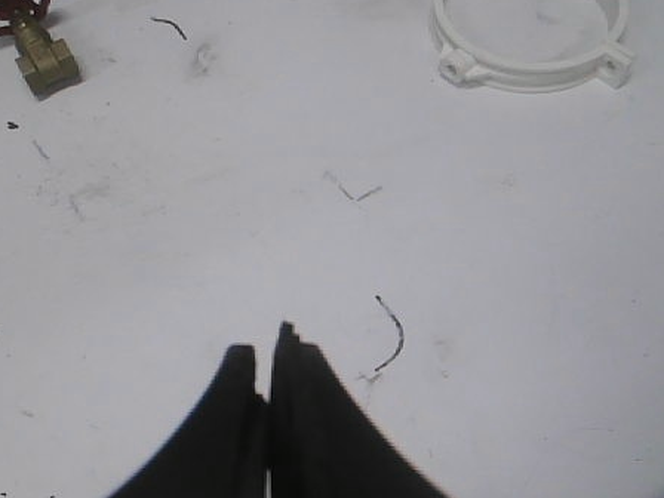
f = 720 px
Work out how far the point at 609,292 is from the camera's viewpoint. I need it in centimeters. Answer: Roughly 38.0cm.
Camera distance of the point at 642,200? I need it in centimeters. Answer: Roughly 40.8cm.
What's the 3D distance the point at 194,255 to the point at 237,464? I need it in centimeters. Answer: Roughly 32.1cm.
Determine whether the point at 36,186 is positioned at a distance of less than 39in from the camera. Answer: Yes.
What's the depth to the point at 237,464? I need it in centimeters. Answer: Roughly 8.4cm.
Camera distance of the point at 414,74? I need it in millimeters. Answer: Roughly 461mm.
